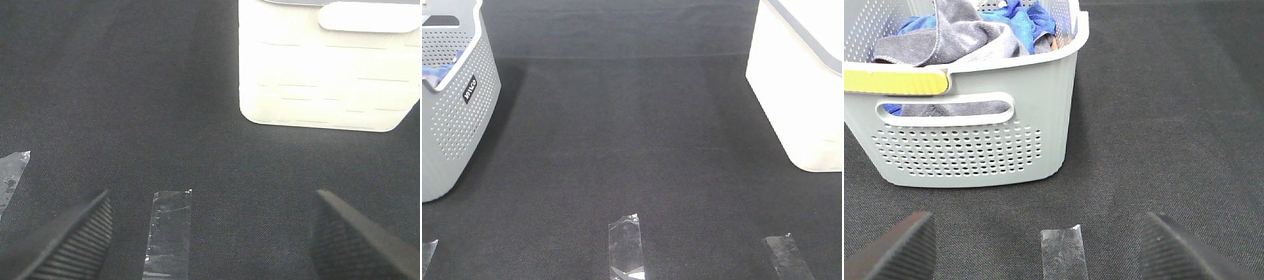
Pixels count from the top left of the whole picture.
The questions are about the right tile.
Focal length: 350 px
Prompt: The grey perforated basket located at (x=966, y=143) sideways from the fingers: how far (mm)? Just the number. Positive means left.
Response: 71

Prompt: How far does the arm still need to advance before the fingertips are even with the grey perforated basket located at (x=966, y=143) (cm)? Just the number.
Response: 23.6

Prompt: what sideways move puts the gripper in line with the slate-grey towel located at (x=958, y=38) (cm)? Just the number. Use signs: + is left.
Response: 9.3

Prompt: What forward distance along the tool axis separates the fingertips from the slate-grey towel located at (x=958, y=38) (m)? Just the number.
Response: 0.348

